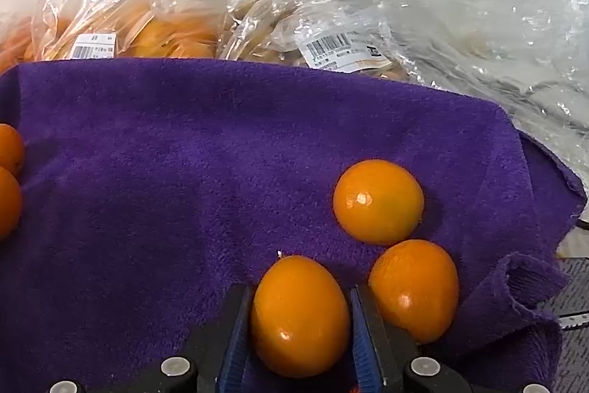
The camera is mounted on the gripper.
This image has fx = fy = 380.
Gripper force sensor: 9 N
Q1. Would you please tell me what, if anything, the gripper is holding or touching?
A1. An orange fruit

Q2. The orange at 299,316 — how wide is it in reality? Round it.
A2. 3cm

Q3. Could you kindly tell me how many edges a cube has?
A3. Twelve edges

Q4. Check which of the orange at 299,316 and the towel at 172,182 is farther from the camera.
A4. The towel is farther.

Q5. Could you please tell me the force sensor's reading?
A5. The gripper force sensor reads 9 N.

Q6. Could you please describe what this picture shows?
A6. Several round orange fruits rest on a purple towel, with one between a gripper's fingers and clear plastic bags with labels behind the towel.

